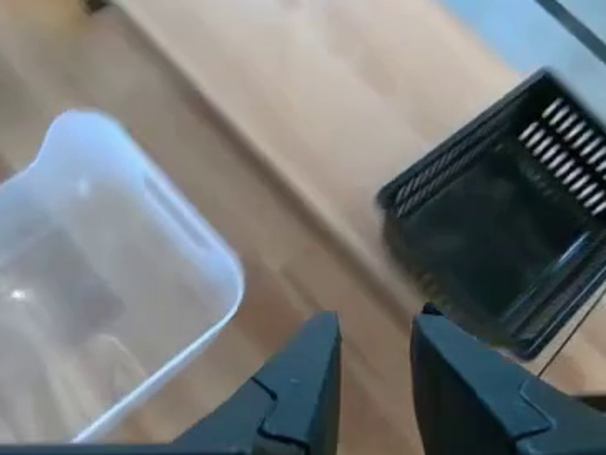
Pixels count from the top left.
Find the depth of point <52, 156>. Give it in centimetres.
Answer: Somewhere near 31.1 centimetres.
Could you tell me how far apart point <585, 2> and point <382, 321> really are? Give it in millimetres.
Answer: ~2016 millimetres
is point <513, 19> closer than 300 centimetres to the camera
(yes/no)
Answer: yes
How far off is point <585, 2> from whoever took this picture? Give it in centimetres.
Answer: About 189.6 centimetres from the camera.
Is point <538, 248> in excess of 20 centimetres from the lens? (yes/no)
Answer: yes
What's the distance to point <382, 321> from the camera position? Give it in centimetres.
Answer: I'd estimate 35.4 centimetres.
